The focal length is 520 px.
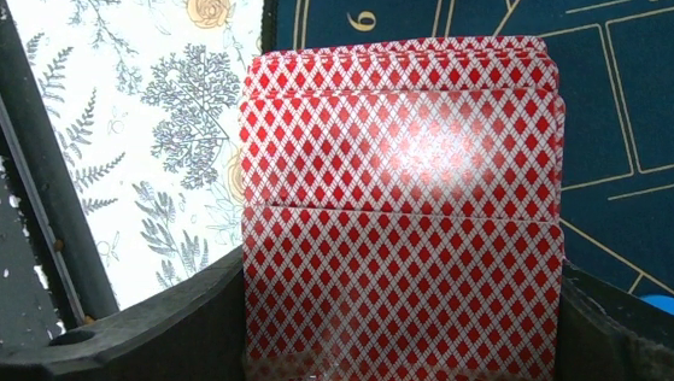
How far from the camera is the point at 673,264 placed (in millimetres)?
277

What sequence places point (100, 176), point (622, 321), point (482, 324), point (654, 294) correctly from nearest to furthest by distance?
point (622, 321), point (482, 324), point (654, 294), point (100, 176)

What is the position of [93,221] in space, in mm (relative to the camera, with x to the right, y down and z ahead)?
(-145, 18, 332)

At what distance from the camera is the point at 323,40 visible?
30.3 centimetres

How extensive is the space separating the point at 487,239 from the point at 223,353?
54 millimetres

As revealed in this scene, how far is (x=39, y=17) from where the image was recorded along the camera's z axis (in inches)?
13.13

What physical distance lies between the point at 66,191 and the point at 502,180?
306mm

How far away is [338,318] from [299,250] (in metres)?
0.016

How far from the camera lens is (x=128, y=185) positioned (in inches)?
12.90

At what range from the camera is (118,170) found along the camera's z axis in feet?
1.077

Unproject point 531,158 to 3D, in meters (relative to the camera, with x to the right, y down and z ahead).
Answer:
(0.037, -0.006, 0.095)

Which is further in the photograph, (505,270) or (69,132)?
(69,132)

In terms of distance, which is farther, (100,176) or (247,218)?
(100,176)

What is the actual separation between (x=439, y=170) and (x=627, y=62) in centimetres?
24.0

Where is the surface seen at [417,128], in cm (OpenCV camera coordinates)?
(1.6, -1.2, 10.1)

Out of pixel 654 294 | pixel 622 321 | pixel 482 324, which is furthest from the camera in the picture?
pixel 654 294

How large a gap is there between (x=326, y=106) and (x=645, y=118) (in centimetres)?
24.8

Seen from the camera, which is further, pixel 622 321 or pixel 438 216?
pixel 438 216

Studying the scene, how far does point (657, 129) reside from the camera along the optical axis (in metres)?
0.276

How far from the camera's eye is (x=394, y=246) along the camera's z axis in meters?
0.102

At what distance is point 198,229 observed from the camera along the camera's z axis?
32.2 cm

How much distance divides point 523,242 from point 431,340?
26mm

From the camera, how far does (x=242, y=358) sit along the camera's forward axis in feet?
0.367
